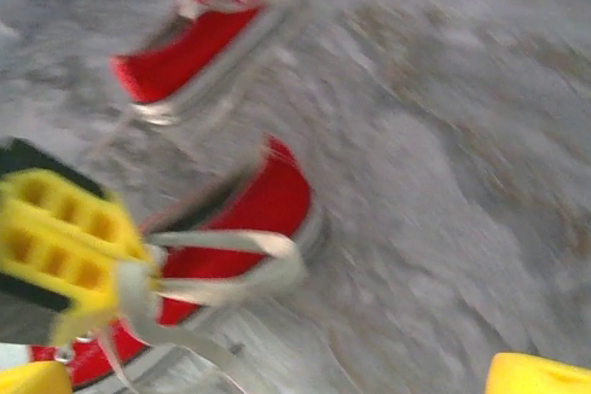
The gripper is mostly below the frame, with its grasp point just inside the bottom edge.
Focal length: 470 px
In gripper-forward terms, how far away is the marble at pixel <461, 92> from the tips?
281 millimeters
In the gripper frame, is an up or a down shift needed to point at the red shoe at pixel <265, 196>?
down
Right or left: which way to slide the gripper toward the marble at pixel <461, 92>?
right
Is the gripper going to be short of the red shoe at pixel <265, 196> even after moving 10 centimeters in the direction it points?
yes
